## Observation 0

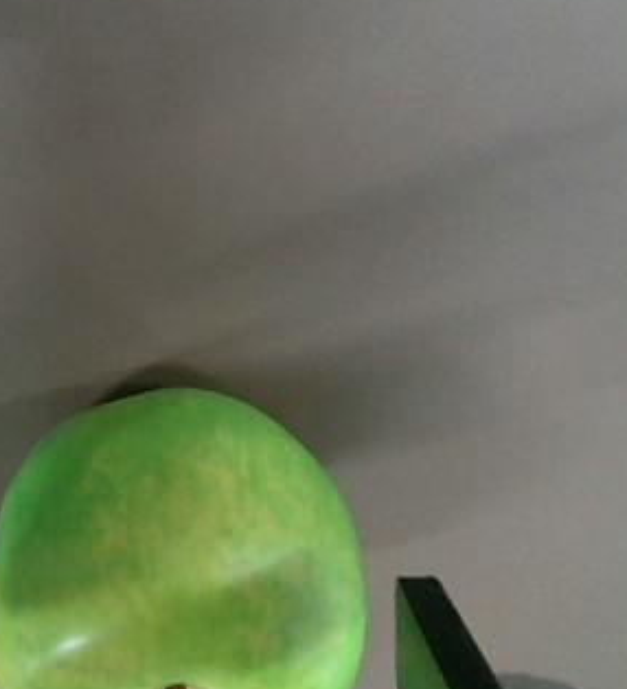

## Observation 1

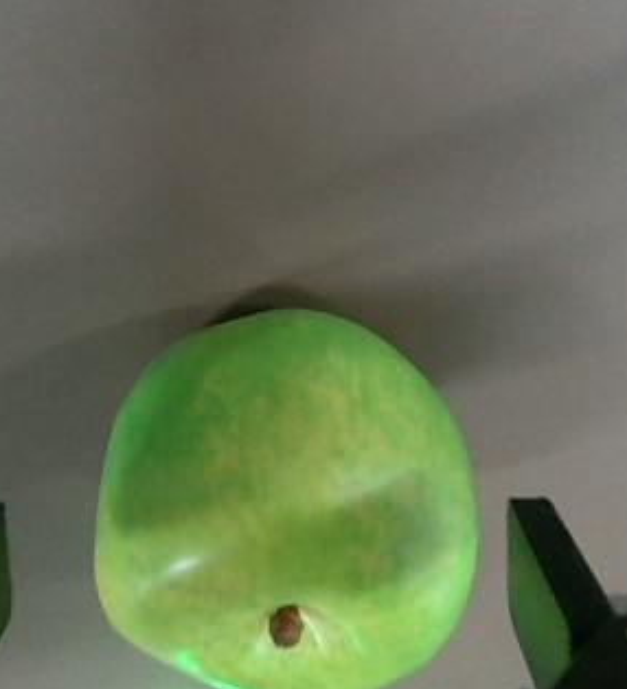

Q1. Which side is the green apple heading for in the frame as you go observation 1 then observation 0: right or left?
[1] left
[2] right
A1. [1] left

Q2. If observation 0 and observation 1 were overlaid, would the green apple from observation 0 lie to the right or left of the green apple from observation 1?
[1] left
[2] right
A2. [1] left

